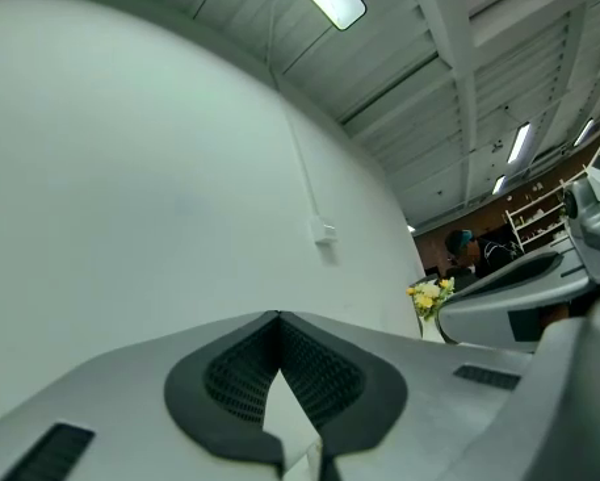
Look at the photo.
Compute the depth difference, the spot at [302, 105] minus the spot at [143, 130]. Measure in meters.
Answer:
0.77 metres.
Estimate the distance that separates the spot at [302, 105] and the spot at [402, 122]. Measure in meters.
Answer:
1.35 metres.
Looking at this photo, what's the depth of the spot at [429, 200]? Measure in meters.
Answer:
4.03 metres.
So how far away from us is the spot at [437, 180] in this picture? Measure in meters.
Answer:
3.23 metres.
